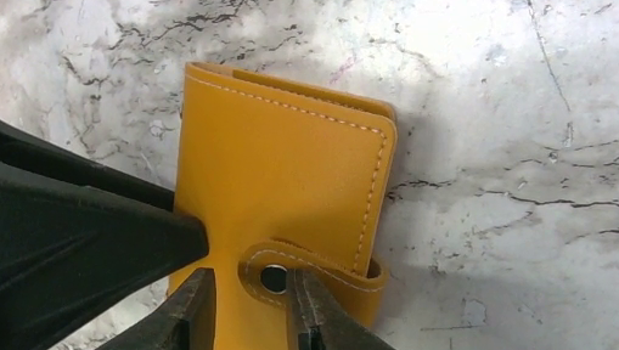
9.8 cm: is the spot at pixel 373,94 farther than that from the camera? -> Yes.
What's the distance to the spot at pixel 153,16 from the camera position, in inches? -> Close to 7.6 in.
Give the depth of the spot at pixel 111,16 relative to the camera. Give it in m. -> Roughly 0.205 m.
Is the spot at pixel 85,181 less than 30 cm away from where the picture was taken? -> Yes.
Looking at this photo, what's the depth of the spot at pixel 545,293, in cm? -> 13.4 cm, roughly.
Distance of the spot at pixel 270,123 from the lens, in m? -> I'd estimate 0.149 m.
